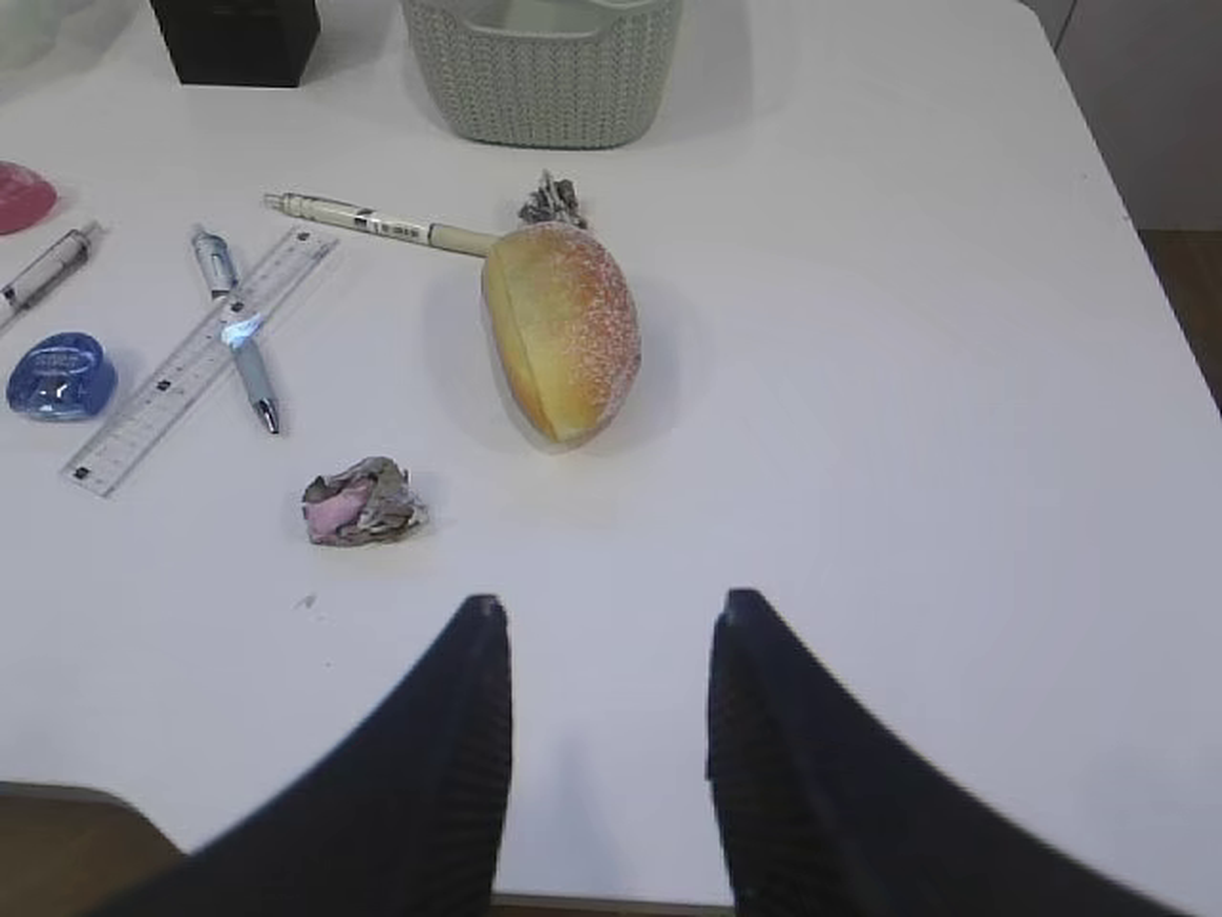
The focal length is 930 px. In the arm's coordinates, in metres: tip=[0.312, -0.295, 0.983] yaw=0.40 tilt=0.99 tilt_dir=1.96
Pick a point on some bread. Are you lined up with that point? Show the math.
Bread: pixel (558, 331)
Going straight down, the gripper lands at: (583, 858)
Offset right in the image ≈ -0.010 m
Offset up in the image ≈ 0.186 m
Image right, in the arm's axes = (cos(yaw), sin(yaw)) = (cos(0.40), sin(0.40)) = (0.921, 0.389)
Image up, in the arm's axes = (-sin(yaw), cos(yaw)) = (-0.389, 0.921)
Move = offset right × image right + offset up × image up = -0.010 × (0.921, 0.389) + 0.186 × (-0.389, 0.921) = (-0.082, 0.167) m
New position = tip + move = (0.312, -0.295) + (-0.082, 0.167) = (0.230, -0.128) m
Distance to move = √((-0.082)² + 0.167²) = 0.186 m
Lined up (within 0.02 m)? 0.186 ≥ 0.02, so no
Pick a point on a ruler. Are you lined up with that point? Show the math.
Ruler: pixel (201, 356)
Going straight down, the gripper lands at: (583, 858)
Offset right in the image ≈ -0.173 m
Offset up in the image ≈ 0.213 m
Image right, in the arm's axes = (cos(yaw), sin(yaw)) = (cos(0.40), sin(0.40)) = (0.921, 0.389)
Image up, in the arm's axes = (-sin(yaw), cos(yaw)) = (-0.389, 0.921)
Move = offset right × image right + offset up × image up = -0.173 × (0.921, 0.389) + 0.213 × (-0.389, 0.921) = (-0.242, 0.129) m
New position = tip + move = (0.312, -0.295) + (-0.242, 0.129) = (0.070, -0.166) m
Distance to move = √((-0.242)² + 0.129²) = 0.274 m
Lined up (within 0.02 m)? 0.274 ≥ 0.02, so no
